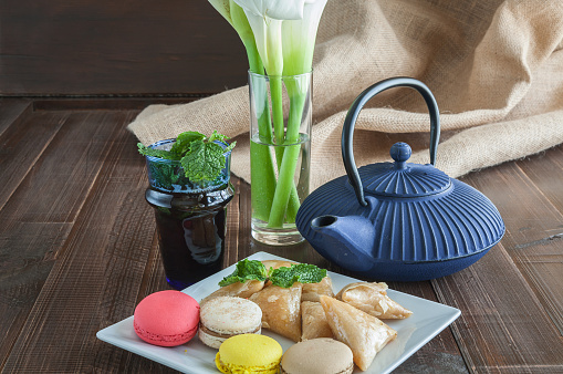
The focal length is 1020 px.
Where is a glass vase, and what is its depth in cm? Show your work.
Location: (280, 154)
Edges: (275, 245), (282, 76)
Apparent size = √((282 − 275)² + (245 − 76)²) = 169 px
True size ≈ 14.7 cm
Depth = focal length × true size ÷ apparent size = 1020 × 14.7 ÷ 169 = 88.7 cm
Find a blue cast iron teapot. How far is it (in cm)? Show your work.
Location: (398, 210)
Edges: (314, 190), (498, 241)
Apparent size = √((498 − 314)² + (241 − 190)²) = 191 px
True size ≈ 15.3 cm
Depth = focal length × true size ÷ apparent size = 1020 × 15.3 ÷ 191 = 81.7 cm
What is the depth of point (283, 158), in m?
0.880
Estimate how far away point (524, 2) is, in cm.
120.0
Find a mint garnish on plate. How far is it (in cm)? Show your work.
Location: (274, 273)
Edges: (225, 277), (325, 273)
Apparent size = √((325 − 225)² + (277 − 273)²) = 100 px
True size ≈ 7.7 cm
Depth = focal length × true size ÷ apparent size = 1020 × 7.7 ÷ 100 = 78.5 cm
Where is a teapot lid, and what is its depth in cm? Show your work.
Location: (403, 176)
Edges: (358, 174), (450, 180)
Apparent size = √((450 − 358)² + (180 − 174)²) = 92 px
True size ≈ 7.6 cm
Depth = focal length × true size ÷ apparent size = 1020 × 7.6 ÷ 92 = 84.3 cm
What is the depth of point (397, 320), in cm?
75.7
